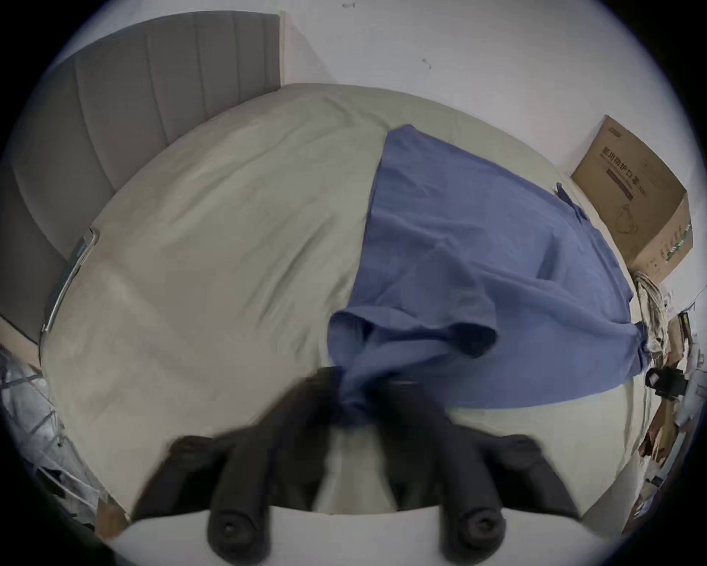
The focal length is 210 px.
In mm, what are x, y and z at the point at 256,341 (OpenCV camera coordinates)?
(-57, 34, 112)

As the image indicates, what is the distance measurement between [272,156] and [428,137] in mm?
264

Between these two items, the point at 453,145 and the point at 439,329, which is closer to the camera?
the point at 439,329

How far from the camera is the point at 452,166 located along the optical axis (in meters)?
0.25

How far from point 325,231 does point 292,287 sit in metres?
0.05

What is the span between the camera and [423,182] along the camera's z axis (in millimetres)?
211

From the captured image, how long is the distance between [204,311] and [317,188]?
14.3 centimetres

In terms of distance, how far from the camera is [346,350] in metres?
0.12

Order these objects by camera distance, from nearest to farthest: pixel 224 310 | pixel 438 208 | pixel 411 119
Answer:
pixel 224 310
pixel 438 208
pixel 411 119

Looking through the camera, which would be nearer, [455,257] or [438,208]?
[455,257]

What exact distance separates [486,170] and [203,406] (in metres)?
0.44

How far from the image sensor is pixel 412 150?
0.25 meters

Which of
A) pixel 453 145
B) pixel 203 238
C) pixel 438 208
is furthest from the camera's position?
pixel 453 145

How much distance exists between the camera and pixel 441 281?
0.476 feet

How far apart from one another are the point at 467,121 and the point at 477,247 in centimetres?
63.5

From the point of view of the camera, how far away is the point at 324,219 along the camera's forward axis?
16.3 cm

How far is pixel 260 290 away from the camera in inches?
5.02

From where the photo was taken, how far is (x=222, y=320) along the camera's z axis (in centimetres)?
11.5

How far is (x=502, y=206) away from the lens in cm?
21.8

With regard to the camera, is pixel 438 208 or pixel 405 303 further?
pixel 438 208

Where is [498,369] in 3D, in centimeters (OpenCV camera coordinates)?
(10.8, 6.4, 12.4)

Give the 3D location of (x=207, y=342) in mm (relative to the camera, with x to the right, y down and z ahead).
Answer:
(-91, 37, 107)

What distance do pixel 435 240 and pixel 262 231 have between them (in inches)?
5.50
